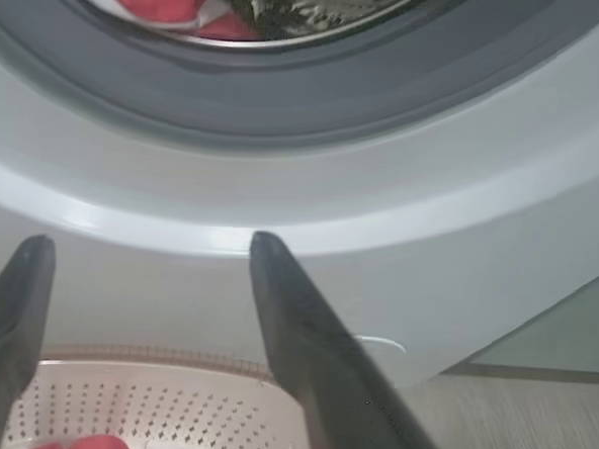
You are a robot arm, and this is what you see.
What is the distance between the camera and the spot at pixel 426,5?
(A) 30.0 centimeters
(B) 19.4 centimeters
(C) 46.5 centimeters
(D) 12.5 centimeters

A

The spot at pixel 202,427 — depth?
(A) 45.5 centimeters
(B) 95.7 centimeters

A

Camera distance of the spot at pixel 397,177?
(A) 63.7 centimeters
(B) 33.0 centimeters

B

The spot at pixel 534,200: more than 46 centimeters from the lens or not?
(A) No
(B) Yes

A

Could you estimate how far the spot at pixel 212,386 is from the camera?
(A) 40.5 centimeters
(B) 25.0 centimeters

A

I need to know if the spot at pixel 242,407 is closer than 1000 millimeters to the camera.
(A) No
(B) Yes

B

